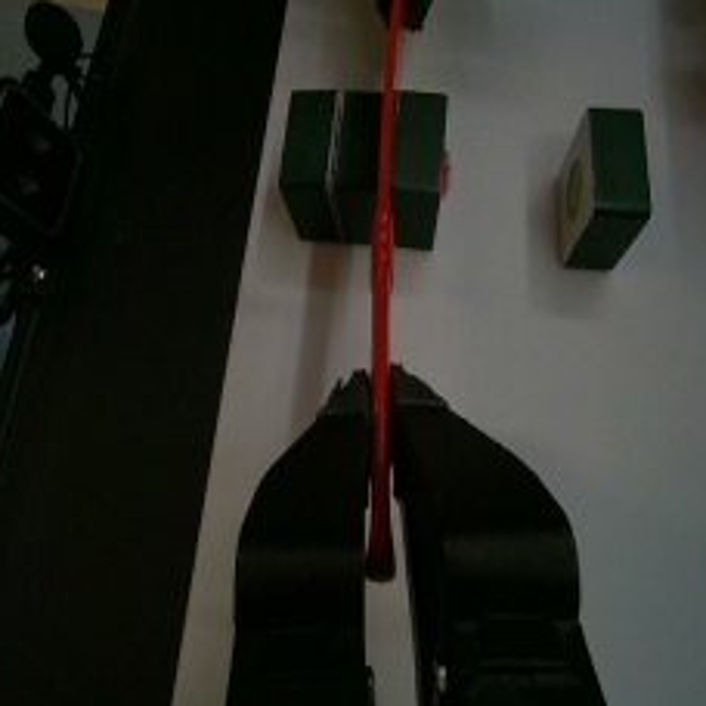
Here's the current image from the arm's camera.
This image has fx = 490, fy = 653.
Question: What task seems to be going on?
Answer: A robot gripper seems to be moving or using a long, thin object above a white surface with boxes on it.

Question: how far away is the spot at x=385, y=230 from the camera in this shot
Measure in cm. Digits only.
Answer: 13.5

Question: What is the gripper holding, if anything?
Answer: It is holding a long, thin red stick-like object.

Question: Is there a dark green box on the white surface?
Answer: Yes, there is a dark green box on the white surface.

